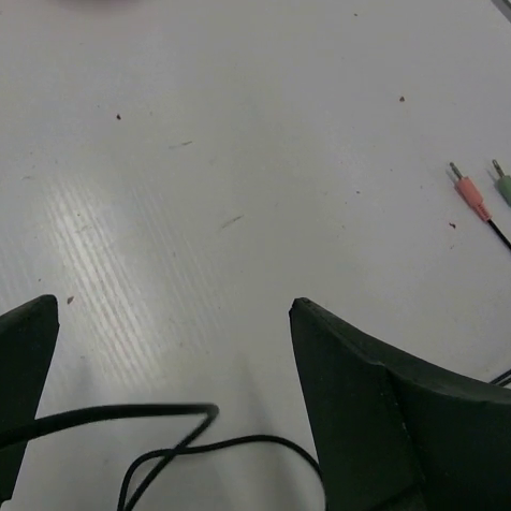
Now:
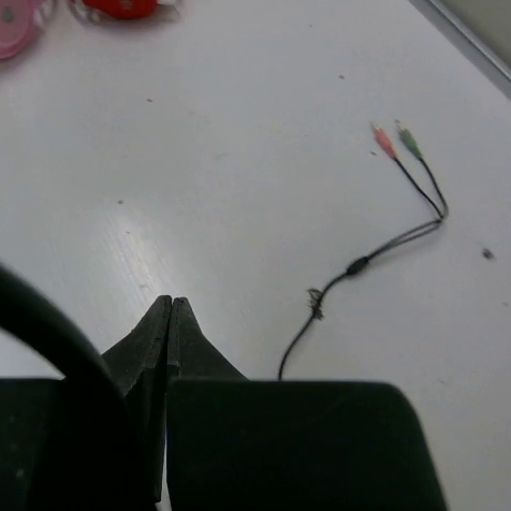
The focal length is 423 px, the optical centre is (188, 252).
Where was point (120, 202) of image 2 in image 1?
[69, 301]
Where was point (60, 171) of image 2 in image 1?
out of view
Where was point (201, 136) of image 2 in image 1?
[201, 186]
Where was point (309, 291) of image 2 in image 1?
hidden
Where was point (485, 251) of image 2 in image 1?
out of view
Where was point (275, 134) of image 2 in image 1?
[313, 188]
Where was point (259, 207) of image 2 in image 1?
hidden
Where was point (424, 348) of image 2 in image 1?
out of view
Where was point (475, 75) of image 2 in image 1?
out of view
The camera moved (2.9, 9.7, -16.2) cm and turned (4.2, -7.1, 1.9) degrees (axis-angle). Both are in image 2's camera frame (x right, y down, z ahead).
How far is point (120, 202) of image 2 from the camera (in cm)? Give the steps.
Match in image 1: (69, 301)
Lens distortion: small
With the camera's turn undone = (69, 301) rotated by (-4.2, 7.1, -1.9) degrees = (125, 334)
Parallax in y = 334 - 202 = 132 px
Pixels from centre = 334 - 252 = 82 px
Depth = (focal length * move down - pixels from centre * move ahead) / parallax = (423 * 9.7 - 82 * (-16.2)) / 132 = (4103.1 - (-1328.4)) / 132 = 5431.5 / 132 = 41.1 cm
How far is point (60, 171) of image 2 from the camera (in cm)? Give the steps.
Match in image 1: out of view, so can't triangulate
Estimated depth: about 42.7 cm
